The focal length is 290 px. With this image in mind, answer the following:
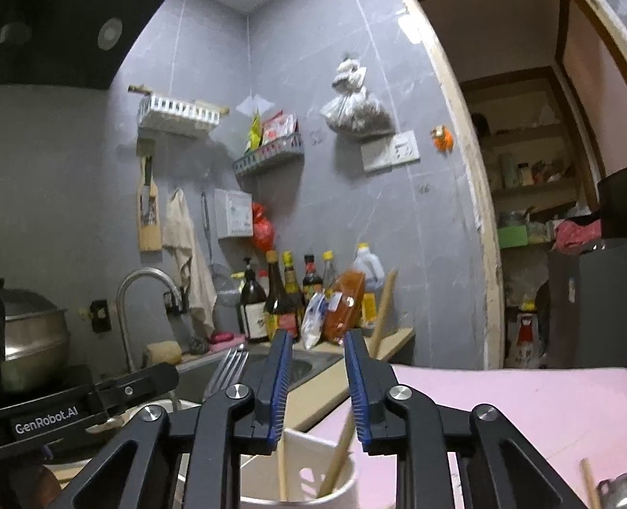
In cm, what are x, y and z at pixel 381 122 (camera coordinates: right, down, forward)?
(19.1, -37.1, 73.6)

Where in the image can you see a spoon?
(619, 496)

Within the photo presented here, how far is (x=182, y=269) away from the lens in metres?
0.760

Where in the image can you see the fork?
(225, 370)

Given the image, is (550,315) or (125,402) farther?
(550,315)

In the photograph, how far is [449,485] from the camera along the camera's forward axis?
0.042 metres

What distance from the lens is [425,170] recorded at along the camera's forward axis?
2.350ft

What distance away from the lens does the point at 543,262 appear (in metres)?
1.444

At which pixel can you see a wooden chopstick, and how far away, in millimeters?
(282, 470), 150 millimeters

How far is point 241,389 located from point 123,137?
892 millimetres

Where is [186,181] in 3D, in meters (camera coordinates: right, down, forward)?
(-0.406, -0.237, 0.842)

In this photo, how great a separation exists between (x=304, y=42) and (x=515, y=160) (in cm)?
155.3

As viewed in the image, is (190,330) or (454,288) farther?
(190,330)

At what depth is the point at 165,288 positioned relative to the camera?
2.467 ft

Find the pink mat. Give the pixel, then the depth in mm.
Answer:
[527,410], 247 mm

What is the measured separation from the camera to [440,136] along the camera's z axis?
2.162 ft

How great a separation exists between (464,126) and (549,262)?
0.967 metres

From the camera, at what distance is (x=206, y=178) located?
2.975 feet

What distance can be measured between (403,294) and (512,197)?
142.4 cm

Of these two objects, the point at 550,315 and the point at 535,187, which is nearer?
the point at 550,315

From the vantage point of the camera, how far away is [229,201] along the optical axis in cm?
88.8
